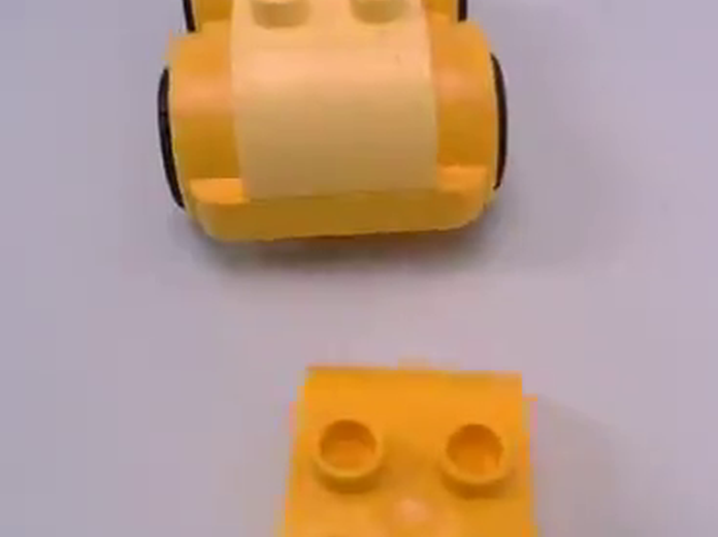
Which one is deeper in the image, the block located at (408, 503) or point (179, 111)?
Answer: Point (179, 111).
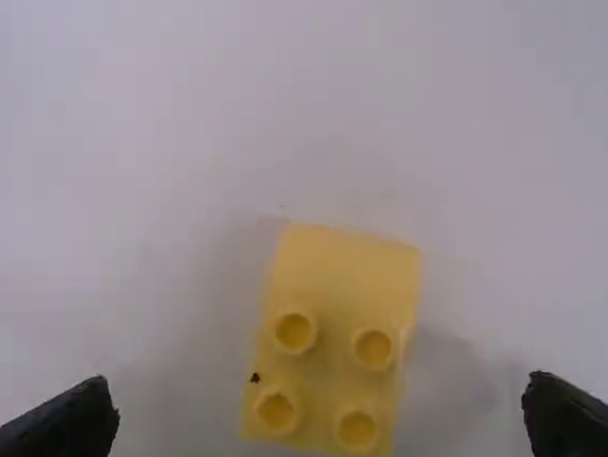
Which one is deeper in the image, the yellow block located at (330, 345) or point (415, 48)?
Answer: Point (415, 48).
